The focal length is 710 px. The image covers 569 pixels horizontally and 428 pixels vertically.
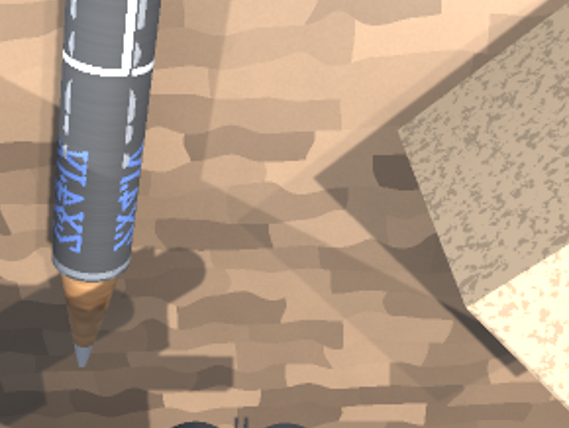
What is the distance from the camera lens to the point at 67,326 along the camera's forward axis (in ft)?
0.632

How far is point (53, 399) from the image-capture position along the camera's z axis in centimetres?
20.8

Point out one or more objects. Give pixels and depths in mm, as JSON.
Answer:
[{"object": "marker", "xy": [108, 46], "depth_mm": 130}]

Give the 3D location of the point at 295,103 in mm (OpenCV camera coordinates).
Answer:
(2, -25, 158)

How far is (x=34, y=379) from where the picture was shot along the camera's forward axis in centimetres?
20.3

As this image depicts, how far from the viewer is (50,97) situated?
0.155 meters

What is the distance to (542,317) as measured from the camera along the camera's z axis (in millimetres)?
112

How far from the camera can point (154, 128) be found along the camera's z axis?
16.0cm

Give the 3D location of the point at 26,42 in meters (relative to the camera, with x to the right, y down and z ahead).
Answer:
(-0.056, -0.037, 0.148)

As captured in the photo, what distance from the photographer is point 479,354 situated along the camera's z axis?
0.202 metres

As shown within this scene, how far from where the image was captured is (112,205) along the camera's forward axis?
151mm
